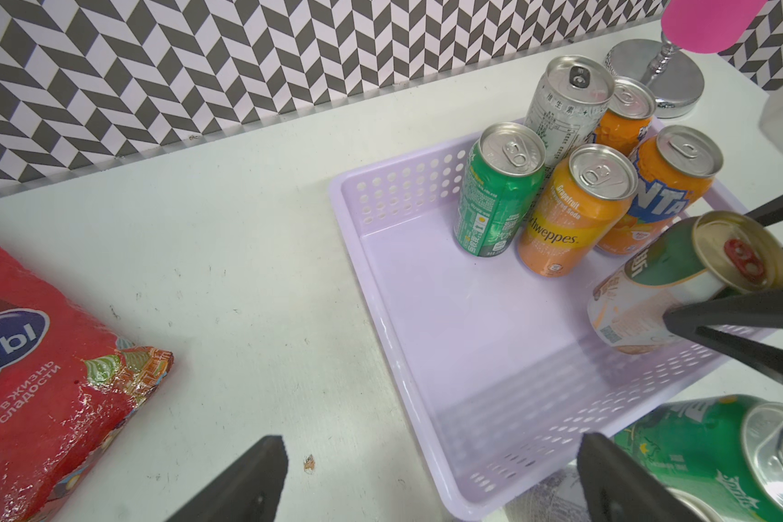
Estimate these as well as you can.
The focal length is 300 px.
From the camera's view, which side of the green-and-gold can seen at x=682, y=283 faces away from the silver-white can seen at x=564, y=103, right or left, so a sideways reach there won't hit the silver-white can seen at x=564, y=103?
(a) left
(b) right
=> b
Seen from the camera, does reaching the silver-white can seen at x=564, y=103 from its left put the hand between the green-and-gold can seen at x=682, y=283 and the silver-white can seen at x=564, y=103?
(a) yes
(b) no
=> b
